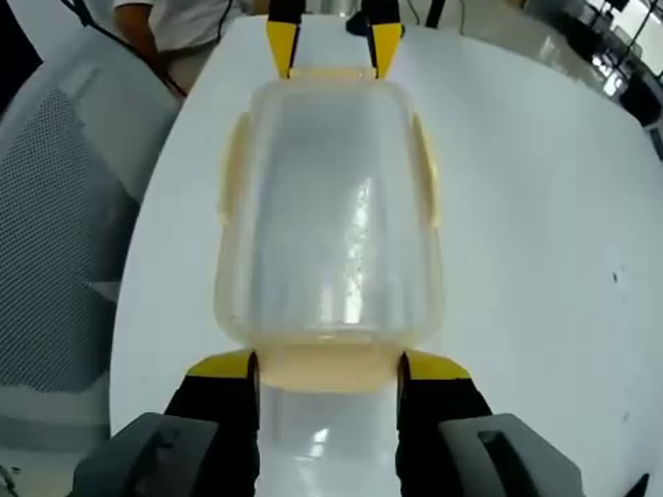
If I'm looking through this camera, how far away is the spot at pixel column 371, row 430?
(A) 14.0 cm (B) 19.7 cm
=> B
For my depth test, please say which of the spot at pixel column 539, row 253 and the spot at pixel column 89, row 190 is the farther object.
(A) the spot at pixel column 539, row 253 (B) the spot at pixel column 89, row 190
=> A
Based on this photo, what's the distance between the spot at pixel column 371, row 430 and the spot at pixel column 89, row 190?
(A) 55.2 cm (B) 13.0 cm (C) 21.1 cm (D) 34.1 cm
=> D
How much distance separates the camera from the spot at pixel column 194, row 290?
(A) 22.9 cm (B) 13.7 cm (C) 64.2 cm (D) 38.3 cm
=> A
